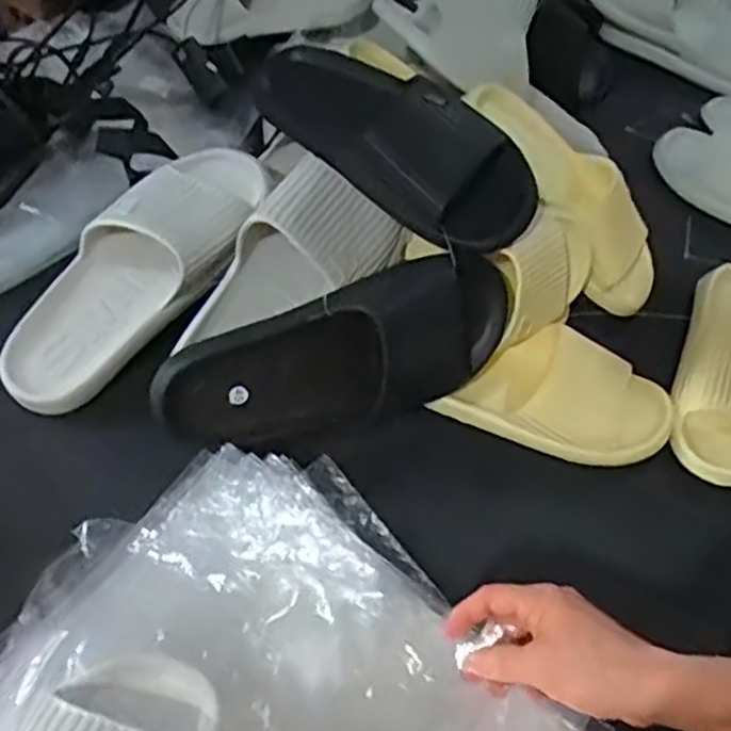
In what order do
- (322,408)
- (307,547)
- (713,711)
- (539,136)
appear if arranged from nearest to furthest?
1. (713,711)
2. (307,547)
3. (322,408)
4. (539,136)

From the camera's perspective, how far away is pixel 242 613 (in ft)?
1.585

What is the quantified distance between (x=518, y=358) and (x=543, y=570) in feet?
0.604

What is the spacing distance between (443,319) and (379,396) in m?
0.076

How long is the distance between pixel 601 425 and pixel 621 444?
0.022 meters

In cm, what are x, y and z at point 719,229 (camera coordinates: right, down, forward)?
(39.3, -15.1, 86.1)

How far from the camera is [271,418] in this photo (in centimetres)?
58.9

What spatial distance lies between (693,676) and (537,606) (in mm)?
86

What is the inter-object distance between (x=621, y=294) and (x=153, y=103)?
21.86 inches

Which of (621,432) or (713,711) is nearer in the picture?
(713,711)

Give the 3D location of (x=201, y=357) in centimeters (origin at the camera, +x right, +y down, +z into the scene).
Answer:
(-11.9, -0.6, 56.4)

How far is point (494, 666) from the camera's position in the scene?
454 millimetres

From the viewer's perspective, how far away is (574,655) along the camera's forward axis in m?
0.420

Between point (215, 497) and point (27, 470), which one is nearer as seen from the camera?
point (215, 497)

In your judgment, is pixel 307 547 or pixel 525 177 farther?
pixel 525 177

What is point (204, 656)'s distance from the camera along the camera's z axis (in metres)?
0.459

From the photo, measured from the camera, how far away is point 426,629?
50.3 cm

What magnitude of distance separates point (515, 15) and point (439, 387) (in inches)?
23.59

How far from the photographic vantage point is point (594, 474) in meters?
0.632

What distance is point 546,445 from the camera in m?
0.644

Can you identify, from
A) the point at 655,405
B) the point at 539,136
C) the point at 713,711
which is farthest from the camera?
the point at 539,136

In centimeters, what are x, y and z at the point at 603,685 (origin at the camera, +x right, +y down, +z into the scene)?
(12.7, 17.0, 41.2)

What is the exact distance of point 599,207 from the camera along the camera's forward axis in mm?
721
